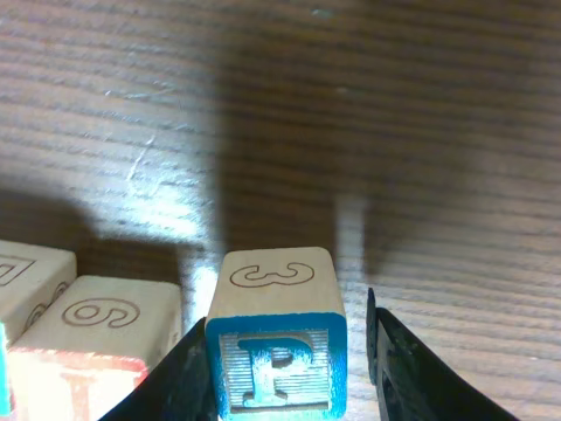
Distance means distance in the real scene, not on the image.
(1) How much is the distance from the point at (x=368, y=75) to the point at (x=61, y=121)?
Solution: The point at (x=368, y=75) and the point at (x=61, y=121) sit about 7.5 cm from each other.
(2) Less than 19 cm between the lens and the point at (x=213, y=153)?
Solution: Yes
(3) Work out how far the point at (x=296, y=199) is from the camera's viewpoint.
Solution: Measured from the camera, the point at (x=296, y=199) is 10.0 cm away.
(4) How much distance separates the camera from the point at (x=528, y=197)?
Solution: Along the camera's viewing axis, the point at (x=528, y=197) is 9.9 cm out.
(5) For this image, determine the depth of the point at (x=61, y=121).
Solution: The scene depth at the point at (x=61, y=121) is 9.3 cm.
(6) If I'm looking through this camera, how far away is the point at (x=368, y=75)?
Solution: The distance from the camera to the point at (x=368, y=75) is 8.9 cm.
